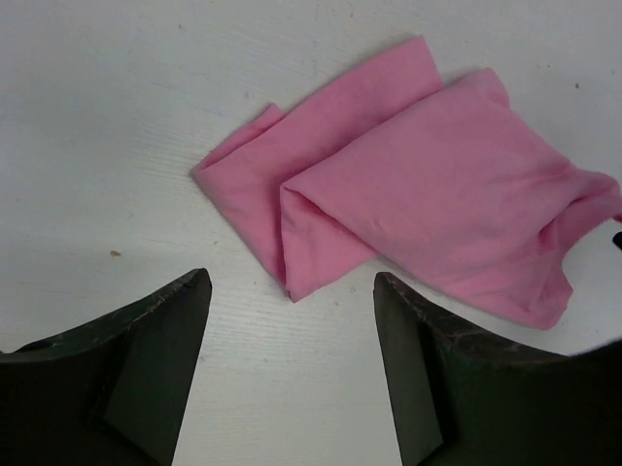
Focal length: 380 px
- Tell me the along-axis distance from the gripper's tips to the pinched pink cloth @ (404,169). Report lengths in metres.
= 0.170
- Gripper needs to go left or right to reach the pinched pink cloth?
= right
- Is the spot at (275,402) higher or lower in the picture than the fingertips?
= lower
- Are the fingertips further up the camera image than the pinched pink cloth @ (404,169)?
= no
